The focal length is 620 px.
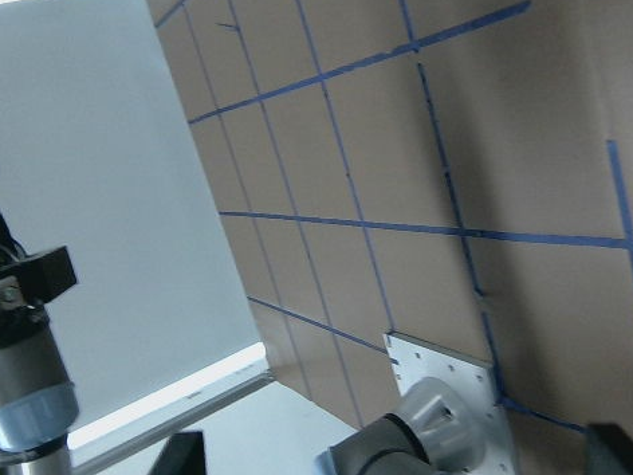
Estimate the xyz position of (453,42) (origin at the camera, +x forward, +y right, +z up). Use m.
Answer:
(0.683, 0.153, 0.217)

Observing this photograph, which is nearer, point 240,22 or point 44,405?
point 44,405

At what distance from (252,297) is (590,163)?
1162 millimetres

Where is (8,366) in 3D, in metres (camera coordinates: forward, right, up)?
(0.533, -0.255, -0.107)

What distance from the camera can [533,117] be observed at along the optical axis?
625 mm

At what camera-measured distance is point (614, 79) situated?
0.531 m

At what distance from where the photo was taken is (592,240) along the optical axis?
617 mm

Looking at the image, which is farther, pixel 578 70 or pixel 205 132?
pixel 205 132

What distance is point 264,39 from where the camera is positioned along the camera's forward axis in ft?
3.503

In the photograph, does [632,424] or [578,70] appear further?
[632,424]

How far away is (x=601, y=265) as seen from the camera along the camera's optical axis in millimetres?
618

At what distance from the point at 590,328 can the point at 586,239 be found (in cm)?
10.5

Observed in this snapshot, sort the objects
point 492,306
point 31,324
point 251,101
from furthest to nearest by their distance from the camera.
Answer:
1. point 251,101
2. point 492,306
3. point 31,324

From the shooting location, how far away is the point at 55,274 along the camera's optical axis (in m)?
0.390

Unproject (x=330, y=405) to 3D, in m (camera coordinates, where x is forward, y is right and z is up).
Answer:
(1.436, 0.033, -0.384)

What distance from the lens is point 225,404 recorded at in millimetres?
1694

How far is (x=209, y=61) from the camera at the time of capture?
1.310 meters

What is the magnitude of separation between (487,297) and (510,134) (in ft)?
0.760

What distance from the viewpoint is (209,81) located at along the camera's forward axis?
1350mm

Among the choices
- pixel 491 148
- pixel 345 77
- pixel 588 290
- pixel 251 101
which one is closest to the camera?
pixel 588 290

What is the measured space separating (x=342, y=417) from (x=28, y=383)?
0.944 m

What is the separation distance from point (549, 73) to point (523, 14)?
6.2cm

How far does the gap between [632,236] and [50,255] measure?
49.5 cm
